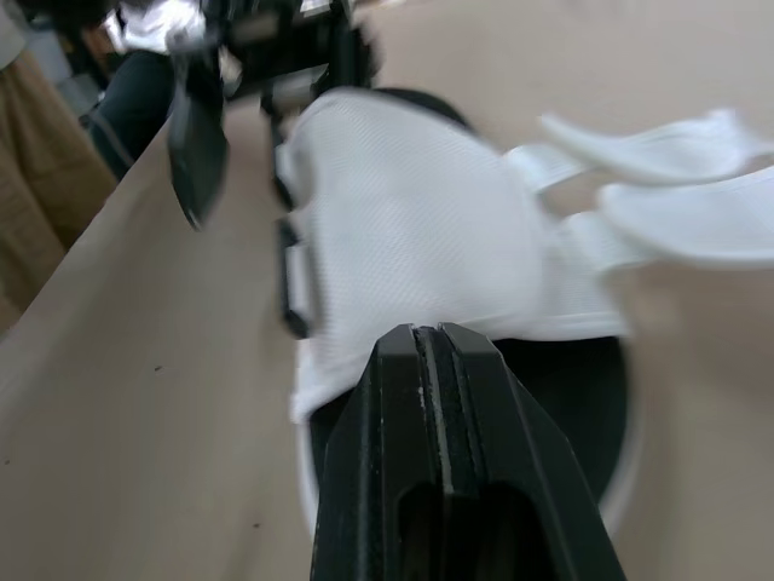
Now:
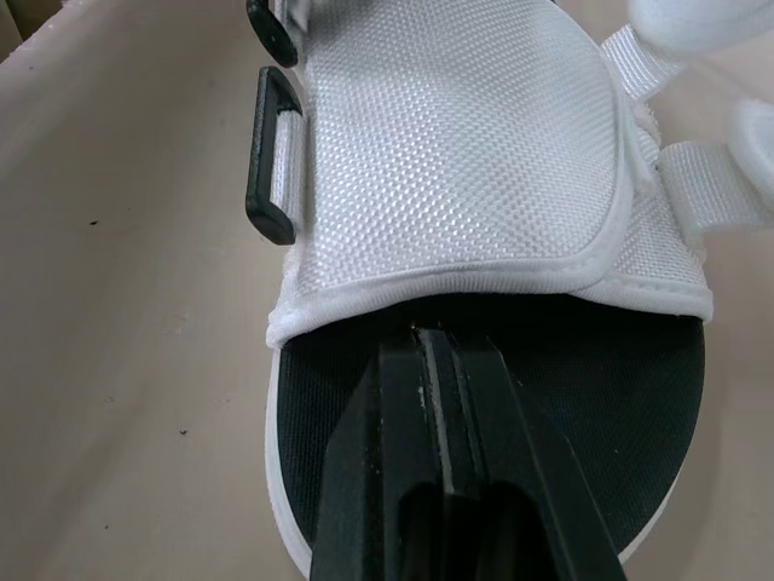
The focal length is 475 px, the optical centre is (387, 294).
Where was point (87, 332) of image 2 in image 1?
[169, 449]
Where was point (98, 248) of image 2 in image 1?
[167, 382]
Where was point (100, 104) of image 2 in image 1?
[150, 270]
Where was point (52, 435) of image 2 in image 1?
[155, 534]
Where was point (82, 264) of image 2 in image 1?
[157, 397]
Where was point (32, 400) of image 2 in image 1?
[135, 510]
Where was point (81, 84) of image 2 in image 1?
[133, 257]
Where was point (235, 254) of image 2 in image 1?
[275, 368]
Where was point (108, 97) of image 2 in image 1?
[155, 263]
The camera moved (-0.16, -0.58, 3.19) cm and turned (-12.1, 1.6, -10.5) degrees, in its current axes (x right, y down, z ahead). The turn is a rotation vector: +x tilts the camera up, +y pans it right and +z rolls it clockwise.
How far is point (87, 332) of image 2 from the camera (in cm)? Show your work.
In image 1: (169, 449)
Lens distortion: small
With the camera's turn undone = (169, 449) rotated by (12.1, -1.6, 10.5) degrees = (146, 304)
Parallax in x = 146 - 87 = 59 px
Pixels from centre = 146 - 387 = -241 px
Depth = (focal length × move right - pixels from centre × move ahead) / parallax = (475 × (-0.16) - (-241) × 3.19) / 59 = (-76 - (-768.79)) / 59 = 692.79 / 59 = 11.7 cm
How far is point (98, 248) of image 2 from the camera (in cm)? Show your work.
In image 1: (167, 382)
Lens distortion: small
With the camera's turn undone = (167, 382) rotated by (12.1, -1.6, 10.5) degrees = (149, 239)
Parallax in x = 149 - 98 = 51 px
Pixels from centre = 149 - 387 = -238 px
Depth = (focal length × move right - pixels from centre × move ahead) / parallax = (475 × (-0.16) - (-238) × 3.19) / 51 = (-76 - (-759.22)) / 51 = 683.22 / 51 = 13.4 cm
